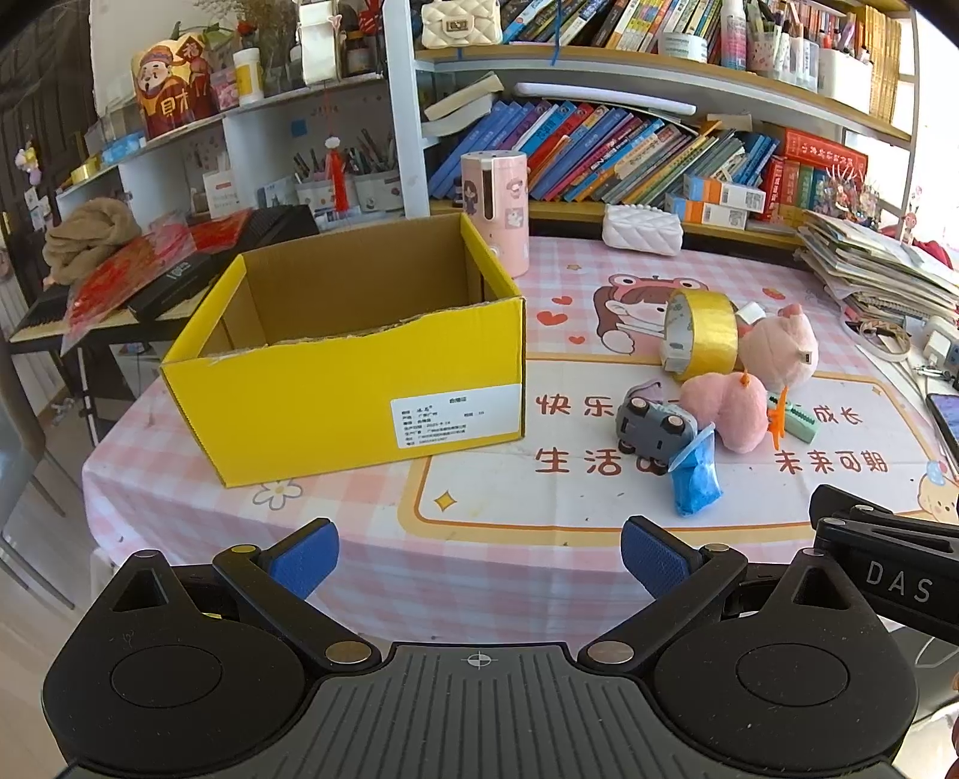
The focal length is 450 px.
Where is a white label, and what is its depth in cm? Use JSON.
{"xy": [444, 417], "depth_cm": 30.7}
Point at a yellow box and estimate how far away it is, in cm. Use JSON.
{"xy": [371, 344], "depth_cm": 25.8}
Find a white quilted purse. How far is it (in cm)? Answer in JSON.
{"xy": [641, 228], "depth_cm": 59.4}
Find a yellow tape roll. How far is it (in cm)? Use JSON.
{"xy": [700, 342], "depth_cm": 33.0}
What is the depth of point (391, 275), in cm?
44.1
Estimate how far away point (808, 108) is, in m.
0.508
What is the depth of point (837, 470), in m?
0.285
